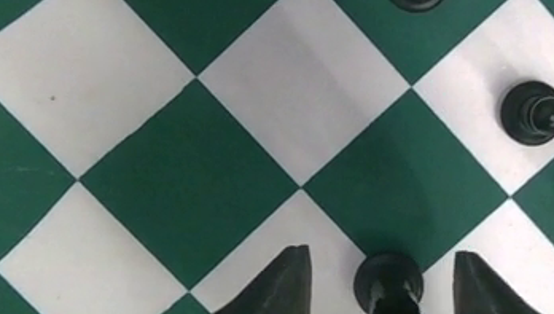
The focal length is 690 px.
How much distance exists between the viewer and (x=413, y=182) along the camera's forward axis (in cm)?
16.8

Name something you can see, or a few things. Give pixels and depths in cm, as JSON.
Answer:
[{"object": "board", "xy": [35, 91], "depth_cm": 17.9}]

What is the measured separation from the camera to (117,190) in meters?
0.178

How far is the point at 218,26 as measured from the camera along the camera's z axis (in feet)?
0.560

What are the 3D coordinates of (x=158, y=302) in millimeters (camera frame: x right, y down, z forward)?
(-29, 37, 180)

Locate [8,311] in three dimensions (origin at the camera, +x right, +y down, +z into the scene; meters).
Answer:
(-0.067, 0.039, 0.186)

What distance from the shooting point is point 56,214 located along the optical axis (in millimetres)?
181

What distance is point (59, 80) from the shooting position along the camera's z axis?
0.582ft

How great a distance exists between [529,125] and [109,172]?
103mm

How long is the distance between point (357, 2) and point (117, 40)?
0.059 m

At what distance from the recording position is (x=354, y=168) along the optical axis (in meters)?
0.169

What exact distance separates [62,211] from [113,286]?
2.2 centimetres

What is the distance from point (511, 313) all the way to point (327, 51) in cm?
8.8

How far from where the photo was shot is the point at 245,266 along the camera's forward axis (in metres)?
0.176

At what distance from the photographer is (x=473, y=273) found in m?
0.117
